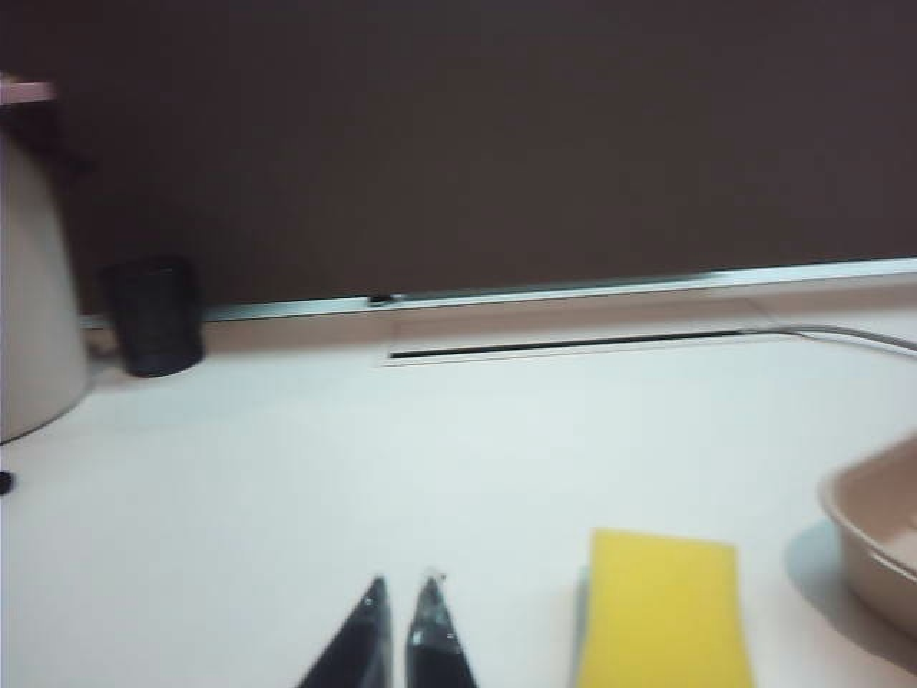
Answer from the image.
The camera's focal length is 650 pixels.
1. Sweeping your eyes across the image from left to right, which do you reach first, the yellow cleaning sponge or the dark cup?
the dark cup
2. A person faces the camera. To push the dark cup toward the yellow cleaning sponge, which way should they slide it, their right or left?
left
3. Dragging both straight at the camera, does the yellow cleaning sponge reach it before the dark cup?
yes
